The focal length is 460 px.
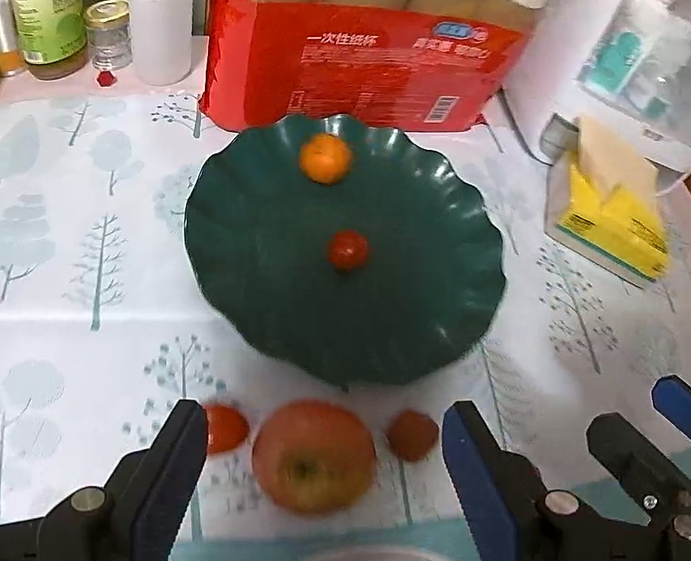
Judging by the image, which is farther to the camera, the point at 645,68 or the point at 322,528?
the point at 645,68

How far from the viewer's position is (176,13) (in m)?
0.358

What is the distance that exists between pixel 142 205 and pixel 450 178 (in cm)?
26.0

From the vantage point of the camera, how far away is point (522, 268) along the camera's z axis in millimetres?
394

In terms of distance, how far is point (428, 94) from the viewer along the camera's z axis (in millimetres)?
402

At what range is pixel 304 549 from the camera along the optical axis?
0.783 ft

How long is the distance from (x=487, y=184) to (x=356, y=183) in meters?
0.143

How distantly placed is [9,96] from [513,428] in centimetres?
56.7

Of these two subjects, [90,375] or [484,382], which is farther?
[484,382]

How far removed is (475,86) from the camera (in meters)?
0.403

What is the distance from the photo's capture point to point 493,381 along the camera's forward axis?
328mm

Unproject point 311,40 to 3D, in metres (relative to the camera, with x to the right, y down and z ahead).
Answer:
(-0.023, -0.178, 0.310)

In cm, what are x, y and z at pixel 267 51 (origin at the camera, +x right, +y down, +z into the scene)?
(-5.6, -17.1, 31.2)

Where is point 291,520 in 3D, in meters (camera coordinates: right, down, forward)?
(-0.030, 0.142, 0.247)

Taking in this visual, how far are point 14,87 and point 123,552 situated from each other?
0.515m

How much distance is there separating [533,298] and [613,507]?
191 mm

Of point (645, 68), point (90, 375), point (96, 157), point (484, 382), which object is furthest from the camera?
point (645, 68)

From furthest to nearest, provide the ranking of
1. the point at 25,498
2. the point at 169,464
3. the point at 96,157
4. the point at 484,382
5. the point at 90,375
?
the point at 96,157
the point at 484,382
the point at 90,375
the point at 25,498
the point at 169,464

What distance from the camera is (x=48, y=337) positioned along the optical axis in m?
0.263

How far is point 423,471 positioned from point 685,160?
0.477 m

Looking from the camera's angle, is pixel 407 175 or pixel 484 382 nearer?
pixel 484 382

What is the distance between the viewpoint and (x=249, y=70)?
330mm

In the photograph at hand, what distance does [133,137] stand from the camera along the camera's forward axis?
371 millimetres
